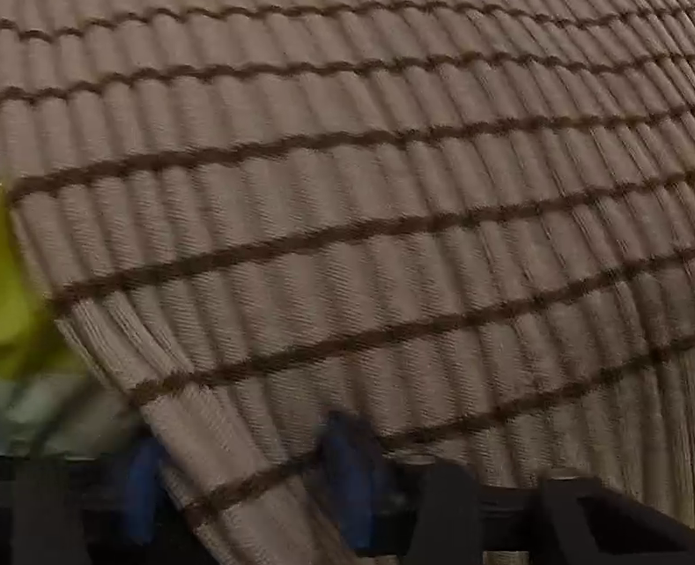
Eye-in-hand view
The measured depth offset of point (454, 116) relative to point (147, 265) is five centimetres.
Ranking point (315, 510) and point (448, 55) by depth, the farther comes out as point (448, 55).
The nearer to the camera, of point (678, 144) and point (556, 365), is point (556, 365).
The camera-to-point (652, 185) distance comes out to twenty-one centimetres.
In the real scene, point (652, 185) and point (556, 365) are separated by eight centimetres, point to point.
